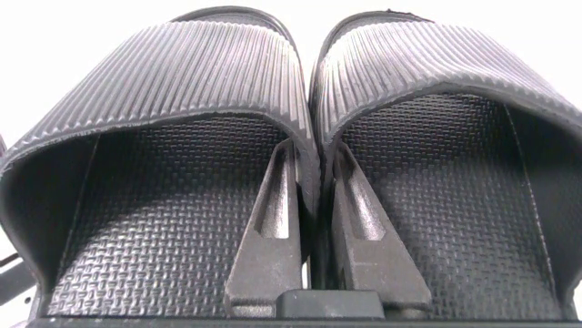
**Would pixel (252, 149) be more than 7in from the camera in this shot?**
Nope.

